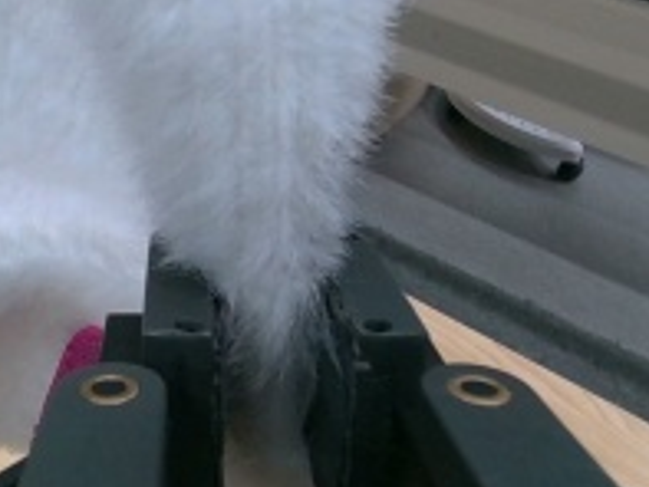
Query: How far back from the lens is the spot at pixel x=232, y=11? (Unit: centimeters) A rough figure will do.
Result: Depth: 8 cm.
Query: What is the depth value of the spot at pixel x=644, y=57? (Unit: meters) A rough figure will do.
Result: Maybe 1.29 m.
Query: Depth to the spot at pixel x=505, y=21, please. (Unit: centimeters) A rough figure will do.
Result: 137 cm from the camera.
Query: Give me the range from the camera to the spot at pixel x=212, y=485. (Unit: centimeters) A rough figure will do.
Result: Depth: 8 cm.
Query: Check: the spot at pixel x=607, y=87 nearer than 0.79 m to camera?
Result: no
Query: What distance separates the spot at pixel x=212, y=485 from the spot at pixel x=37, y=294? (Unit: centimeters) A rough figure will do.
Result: It's about 6 cm.
